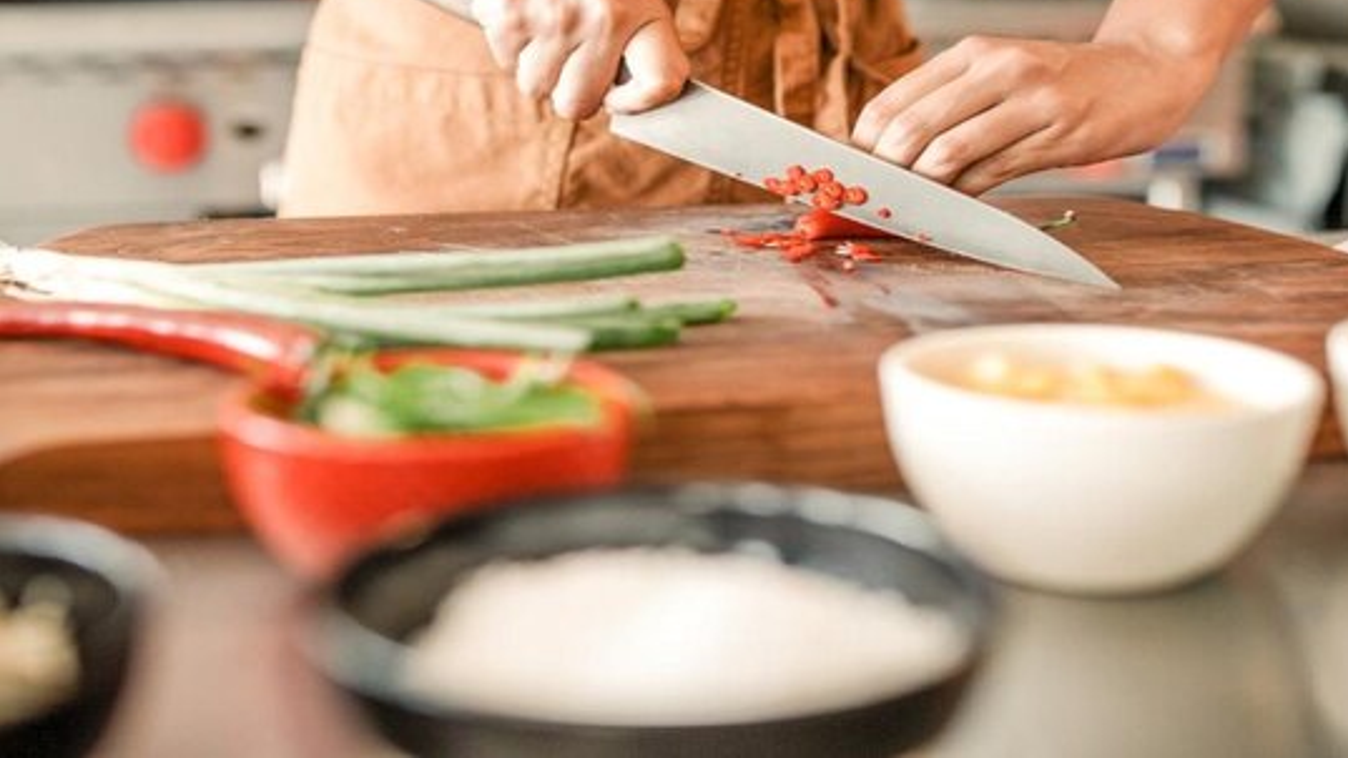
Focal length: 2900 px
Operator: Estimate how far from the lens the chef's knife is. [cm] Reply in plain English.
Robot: About 116 centimetres.
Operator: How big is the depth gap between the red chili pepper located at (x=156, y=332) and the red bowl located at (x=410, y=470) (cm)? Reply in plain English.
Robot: 19 centimetres behind.
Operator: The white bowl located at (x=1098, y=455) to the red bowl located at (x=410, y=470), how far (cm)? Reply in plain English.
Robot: 19 centimetres or so.
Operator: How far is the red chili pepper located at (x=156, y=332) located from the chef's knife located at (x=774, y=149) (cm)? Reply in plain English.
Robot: Close to 29 centimetres.
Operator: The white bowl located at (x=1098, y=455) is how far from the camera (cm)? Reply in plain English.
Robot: The depth is 79 centimetres.
